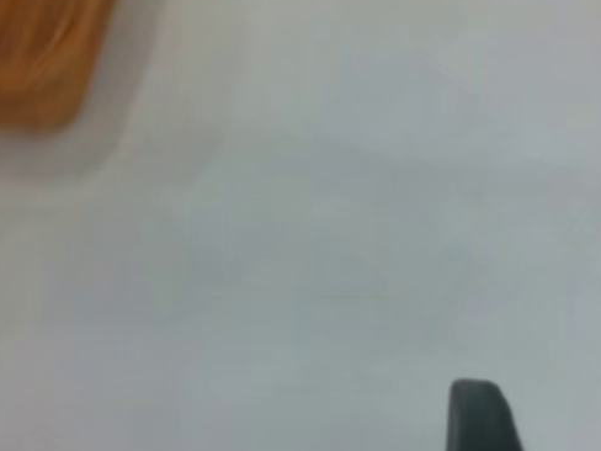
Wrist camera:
### How far does the point at [102, 74] lie from the point of view of this shot? (Unit: meters)
~0.504 m

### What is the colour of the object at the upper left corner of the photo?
Brownish orange

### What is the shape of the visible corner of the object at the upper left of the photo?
Rounded

### How far away does the point at [81, 200] sit from the point where this was shot? (Unit: meters)
~0.466 m

### Checking: how far is the spot seen at [21, 31] from my camera right now? (Unit: meters)
~0.500 m

### Please determine how far apart the point at [81, 200] and the spot seen at [21, 31] are. (Unit: meters)
~0.125 m

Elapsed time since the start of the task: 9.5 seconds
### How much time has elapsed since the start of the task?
The elapsed time is 9.5 seconds.

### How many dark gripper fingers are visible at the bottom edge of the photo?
There is one dark gripper finger visible.

